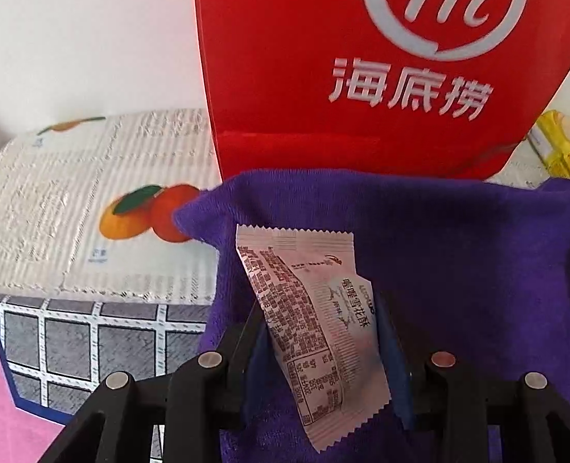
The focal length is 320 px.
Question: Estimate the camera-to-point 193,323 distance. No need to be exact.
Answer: 165 mm

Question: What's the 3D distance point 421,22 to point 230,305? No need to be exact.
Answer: 158 mm

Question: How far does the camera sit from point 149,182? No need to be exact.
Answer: 222 mm

